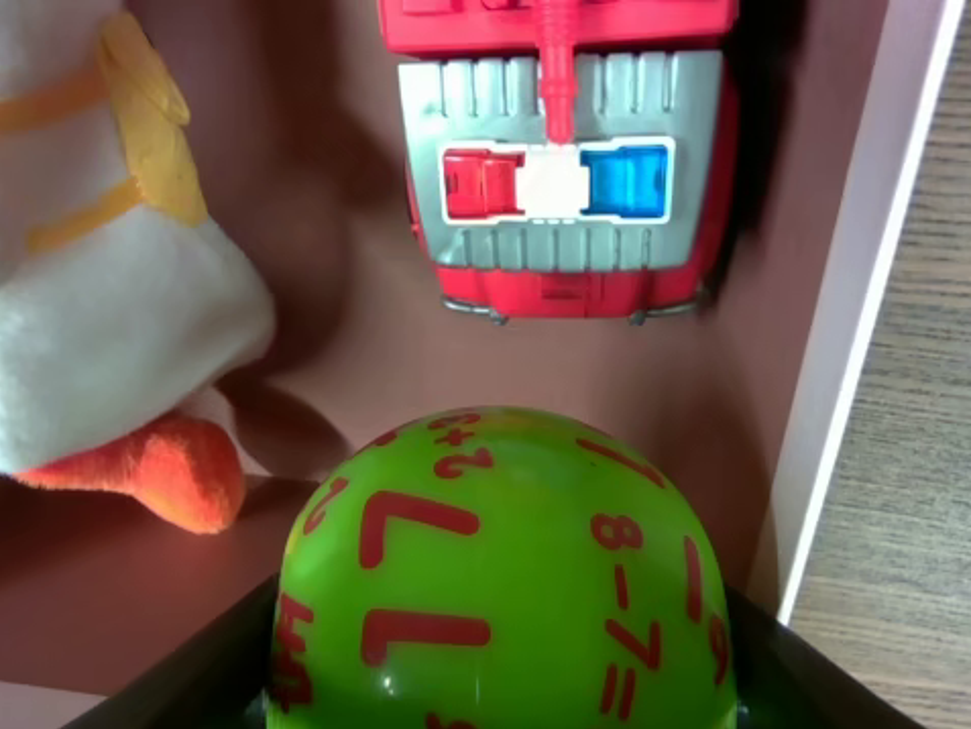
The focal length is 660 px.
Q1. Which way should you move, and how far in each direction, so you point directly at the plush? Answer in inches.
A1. 3.1 left, 1.3 up

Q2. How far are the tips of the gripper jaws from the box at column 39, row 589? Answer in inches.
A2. 5.0

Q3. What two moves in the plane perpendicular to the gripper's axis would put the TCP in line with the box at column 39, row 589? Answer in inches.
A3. 4.4 left, 1.6 down

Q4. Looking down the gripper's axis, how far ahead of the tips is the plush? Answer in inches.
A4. 1.5

